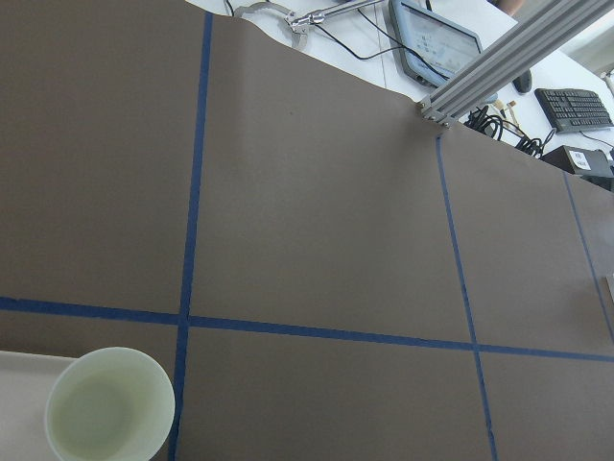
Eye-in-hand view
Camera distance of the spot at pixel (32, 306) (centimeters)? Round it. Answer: about 35 centimeters
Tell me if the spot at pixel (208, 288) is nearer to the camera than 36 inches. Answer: yes
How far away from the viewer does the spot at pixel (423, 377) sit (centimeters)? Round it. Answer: about 54 centimeters
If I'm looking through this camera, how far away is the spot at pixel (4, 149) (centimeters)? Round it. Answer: about 38 centimeters
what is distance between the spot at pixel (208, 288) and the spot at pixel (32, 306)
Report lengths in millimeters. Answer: about 147 millimeters
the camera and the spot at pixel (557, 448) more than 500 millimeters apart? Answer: yes
